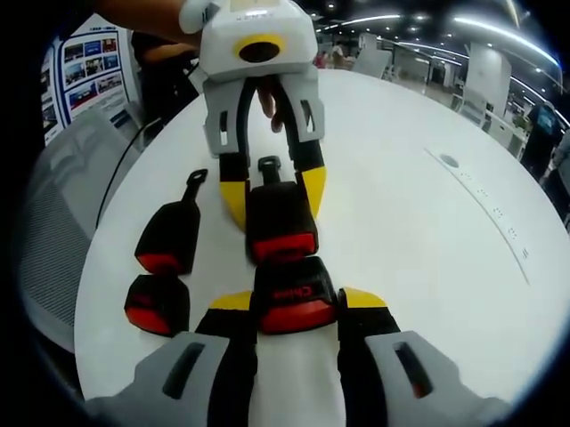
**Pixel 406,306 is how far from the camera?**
10.8 cm.

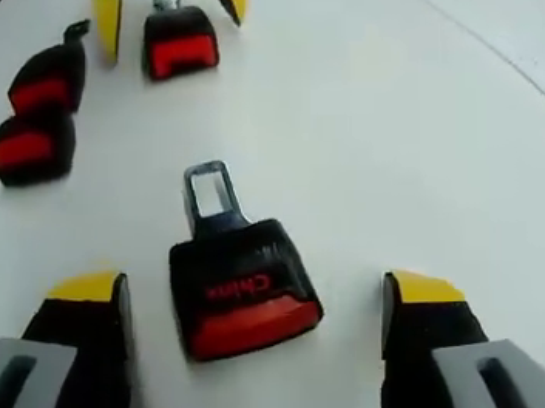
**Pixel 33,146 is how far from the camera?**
15.2 cm.

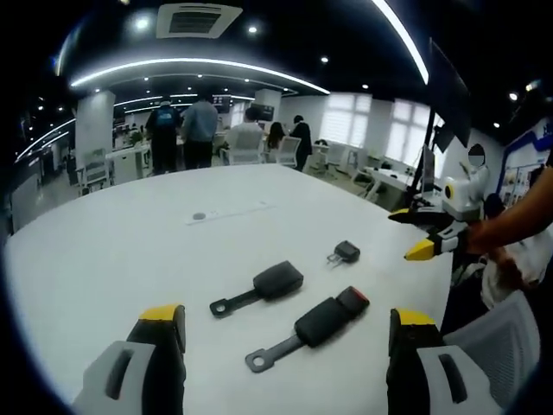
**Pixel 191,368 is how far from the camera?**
15.4 cm.

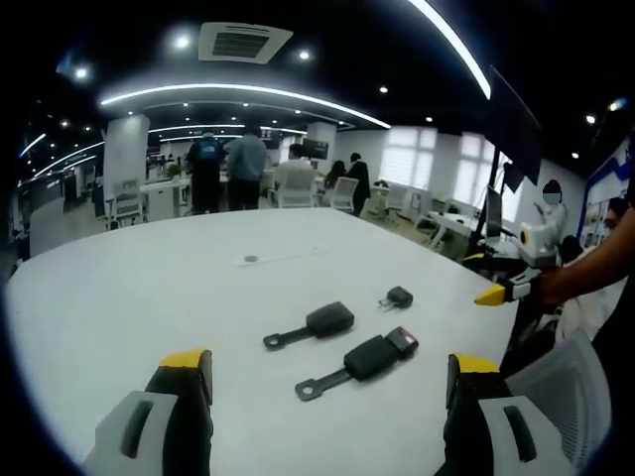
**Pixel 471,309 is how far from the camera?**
44.7 cm.

